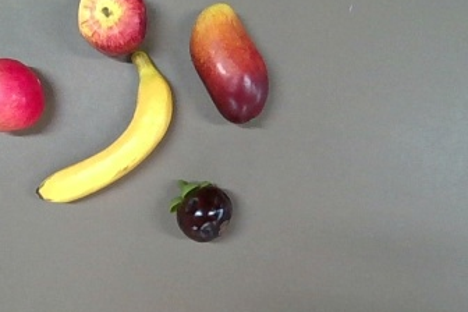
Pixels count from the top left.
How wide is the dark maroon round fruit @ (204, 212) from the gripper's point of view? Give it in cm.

6.1 centimeters.

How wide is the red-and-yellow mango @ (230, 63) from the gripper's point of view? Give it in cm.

6.4 centimeters.

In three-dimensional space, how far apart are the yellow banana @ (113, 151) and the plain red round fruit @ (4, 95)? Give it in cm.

12.0 centimeters.

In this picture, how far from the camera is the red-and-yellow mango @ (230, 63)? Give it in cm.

53.2 centimeters.

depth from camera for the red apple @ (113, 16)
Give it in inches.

20.6 inches.

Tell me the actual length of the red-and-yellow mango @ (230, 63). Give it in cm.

11.9 centimeters.

